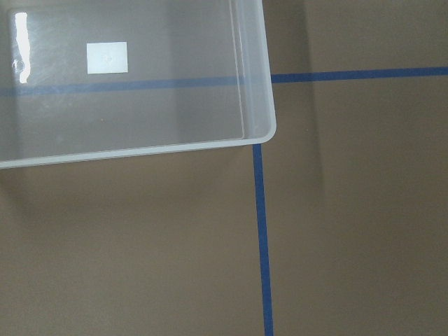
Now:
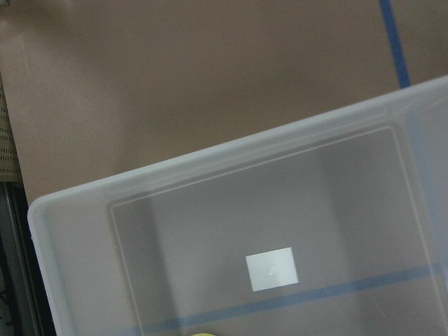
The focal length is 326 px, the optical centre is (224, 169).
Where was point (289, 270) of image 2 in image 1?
[121, 61]
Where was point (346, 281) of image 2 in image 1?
[168, 77]
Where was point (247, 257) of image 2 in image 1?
[88, 45]
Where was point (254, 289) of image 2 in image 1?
[89, 72]
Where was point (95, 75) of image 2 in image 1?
out of view
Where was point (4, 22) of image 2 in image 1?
out of view
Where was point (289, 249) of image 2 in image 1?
[125, 43]
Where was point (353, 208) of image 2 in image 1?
[185, 18]
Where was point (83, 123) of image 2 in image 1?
out of view
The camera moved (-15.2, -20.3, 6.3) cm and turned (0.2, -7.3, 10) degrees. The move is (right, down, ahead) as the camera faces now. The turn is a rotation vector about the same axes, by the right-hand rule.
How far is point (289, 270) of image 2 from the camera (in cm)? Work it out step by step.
Same point in image 1: (121, 61)
Lens distortion: small
With the camera's turn undone = (121, 61) rotated by (-0.2, 7.3, -10) degrees = (149, 81)
Shift in y = 81 - 270 = -189 px
Pixels from centre = 81 - 169 = -88 px
Depth = (focal length × move down - pixels from centre × move ahead) / shift = (326 × (-20.3) - (-88) × 6.3) / (-189) = (-6617.8 - (-554.4)) / (-189) = -6063.4 / (-189) = 32.1 cm
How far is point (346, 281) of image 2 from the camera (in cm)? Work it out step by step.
Same point in image 1: (168, 77)
Lens distortion: small
With the camera's turn undone = (168, 77) rotated by (-0.2, 7.3, -10) degrees = (195, 87)
Shift in y = 87 - 281 = -194 px
Pixels from centre = 87 - 169 = -82 px
Depth = (focal length × move down - pixels from centre × move ahead) / shift = (326 × (-20.3) - (-82) × 6.3) / (-194) = (-6617.8 - (-516.6)) / (-194) = -6101.2 / (-194) = 31.4 cm
